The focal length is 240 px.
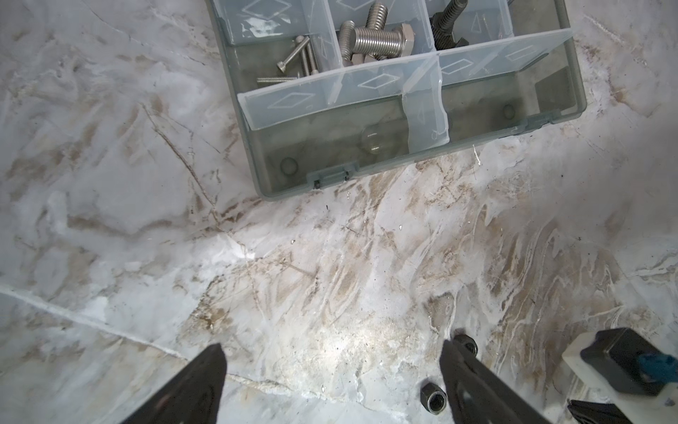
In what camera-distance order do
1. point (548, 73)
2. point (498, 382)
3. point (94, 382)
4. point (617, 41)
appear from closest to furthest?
point (498, 382) → point (94, 382) → point (548, 73) → point (617, 41)

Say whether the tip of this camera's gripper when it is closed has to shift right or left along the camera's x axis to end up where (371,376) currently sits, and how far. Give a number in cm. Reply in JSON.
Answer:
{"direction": "right", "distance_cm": 3.6}

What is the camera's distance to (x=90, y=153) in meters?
0.182

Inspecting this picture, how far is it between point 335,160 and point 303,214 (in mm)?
54

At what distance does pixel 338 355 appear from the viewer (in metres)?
0.217

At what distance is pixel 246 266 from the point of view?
0.667 ft

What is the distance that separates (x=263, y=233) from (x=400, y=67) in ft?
0.535

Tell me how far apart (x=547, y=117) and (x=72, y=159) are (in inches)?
15.16

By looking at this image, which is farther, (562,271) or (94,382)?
(562,271)

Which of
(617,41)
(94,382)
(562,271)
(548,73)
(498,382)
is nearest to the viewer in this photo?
(498,382)

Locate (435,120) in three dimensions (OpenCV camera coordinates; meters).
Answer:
(0.078, -0.074, 0.185)

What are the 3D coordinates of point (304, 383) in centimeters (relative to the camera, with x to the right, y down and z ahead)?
(-2.7, 13.2, 21.1)

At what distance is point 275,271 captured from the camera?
208 mm

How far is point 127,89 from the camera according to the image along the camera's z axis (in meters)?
0.187

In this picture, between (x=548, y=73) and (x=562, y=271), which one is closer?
(x=548, y=73)

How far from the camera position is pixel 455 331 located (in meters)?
0.241

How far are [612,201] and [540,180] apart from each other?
106 millimetres

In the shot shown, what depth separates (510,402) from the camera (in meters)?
0.063

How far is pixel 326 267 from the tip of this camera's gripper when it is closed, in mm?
123

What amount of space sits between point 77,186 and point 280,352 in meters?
0.199

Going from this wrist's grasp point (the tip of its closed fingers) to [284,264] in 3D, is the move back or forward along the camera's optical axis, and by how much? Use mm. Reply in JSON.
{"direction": "forward", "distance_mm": 115}

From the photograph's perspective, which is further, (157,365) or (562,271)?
(562,271)

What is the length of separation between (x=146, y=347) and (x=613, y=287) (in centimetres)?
48.9

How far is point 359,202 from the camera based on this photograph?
8.79 inches

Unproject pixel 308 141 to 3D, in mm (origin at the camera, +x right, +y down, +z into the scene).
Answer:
(-23, -68, 214)

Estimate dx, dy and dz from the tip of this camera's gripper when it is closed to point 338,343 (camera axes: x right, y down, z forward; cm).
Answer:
(0.4, 5.1, 12.3)

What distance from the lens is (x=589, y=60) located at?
11.04 inches
